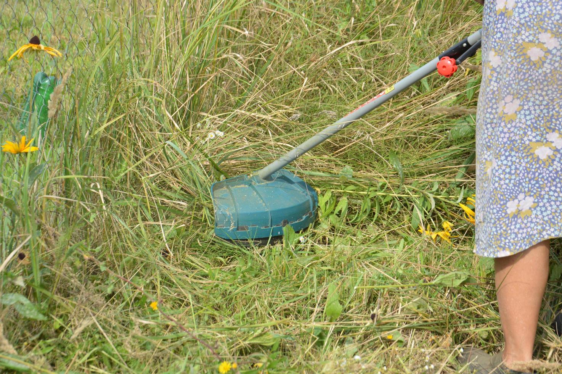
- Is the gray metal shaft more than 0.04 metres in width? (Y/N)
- N
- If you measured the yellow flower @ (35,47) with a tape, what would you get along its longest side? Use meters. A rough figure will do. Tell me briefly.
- My estimate is 0.1 metres.
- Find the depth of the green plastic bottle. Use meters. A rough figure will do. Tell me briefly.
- It's about 2.1 metres away.
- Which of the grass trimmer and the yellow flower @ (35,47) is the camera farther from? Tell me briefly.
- It would be the grass trimmer.
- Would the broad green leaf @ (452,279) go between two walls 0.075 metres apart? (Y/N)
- Y
